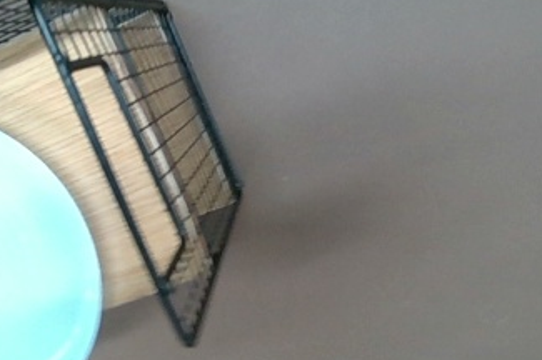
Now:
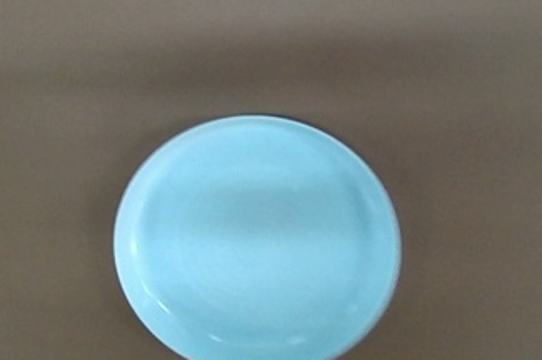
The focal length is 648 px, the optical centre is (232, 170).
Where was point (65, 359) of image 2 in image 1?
[501, 196]
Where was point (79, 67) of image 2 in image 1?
out of view
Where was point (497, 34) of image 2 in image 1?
out of view
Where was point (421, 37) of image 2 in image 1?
out of view
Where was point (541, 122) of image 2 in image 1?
out of view
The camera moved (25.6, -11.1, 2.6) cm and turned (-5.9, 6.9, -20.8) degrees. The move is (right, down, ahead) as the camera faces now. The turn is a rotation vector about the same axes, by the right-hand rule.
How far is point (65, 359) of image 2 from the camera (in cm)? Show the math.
Match in image 1: (501, 196)
Lens distortion: small
With the camera's turn undone = (501, 196) rotated by (5.9, -6.9, 20.8) degrees = (400, 207)
Parallax in x = 400 − 65 = 335 px
Pixels from centre = 400 − 232 = 168 px
Depth = (focal length × move right − pixels from centre × move ahead) / parallax = (648 × 25.6 − 168 × 2.6) / 335 = (16588.8 − 436.8) / 335 = 16152 / 335 = 48.2 cm
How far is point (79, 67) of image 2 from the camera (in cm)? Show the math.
Match in image 1: out of view, so can't triangulate
Depth by eye ≈ 41.1 cm
